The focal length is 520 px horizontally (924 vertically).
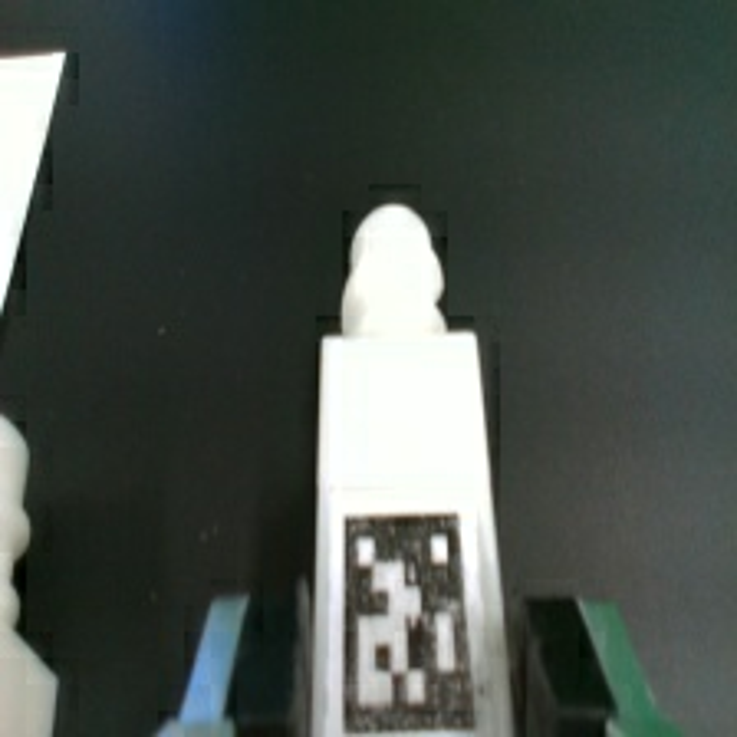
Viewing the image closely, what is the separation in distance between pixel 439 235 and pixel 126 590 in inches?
3.81

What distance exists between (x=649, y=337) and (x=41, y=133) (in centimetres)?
18.7

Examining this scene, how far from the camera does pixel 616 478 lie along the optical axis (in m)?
0.13

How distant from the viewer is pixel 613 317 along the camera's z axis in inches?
5.61

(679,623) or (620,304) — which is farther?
(620,304)

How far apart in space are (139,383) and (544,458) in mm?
104

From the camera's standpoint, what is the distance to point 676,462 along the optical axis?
127 mm

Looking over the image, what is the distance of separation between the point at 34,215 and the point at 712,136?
0.691ft

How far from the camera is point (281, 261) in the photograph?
5.89 inches

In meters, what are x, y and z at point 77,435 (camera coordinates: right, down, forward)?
(-0.074, 0.010, 0.131)

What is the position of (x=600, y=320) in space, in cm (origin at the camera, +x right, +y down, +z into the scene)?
(6.2, -0.6, 14.2)

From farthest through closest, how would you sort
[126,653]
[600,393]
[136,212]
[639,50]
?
[639,50]
[136,212]
[600,393]
[126,653]

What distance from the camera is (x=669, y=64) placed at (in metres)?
0.18

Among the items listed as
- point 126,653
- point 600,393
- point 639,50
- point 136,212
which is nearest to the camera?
point 126,653

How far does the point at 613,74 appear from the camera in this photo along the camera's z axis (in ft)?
0.58

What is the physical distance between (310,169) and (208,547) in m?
0.07

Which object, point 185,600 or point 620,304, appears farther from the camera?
point 620,304

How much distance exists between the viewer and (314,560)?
0.12 meters

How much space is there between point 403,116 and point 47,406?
11.3 centimetres

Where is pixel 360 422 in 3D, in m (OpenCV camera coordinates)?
(-0.002, 0.006, 0.091)

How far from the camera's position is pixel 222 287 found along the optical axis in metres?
0.15

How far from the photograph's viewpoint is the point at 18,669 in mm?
98
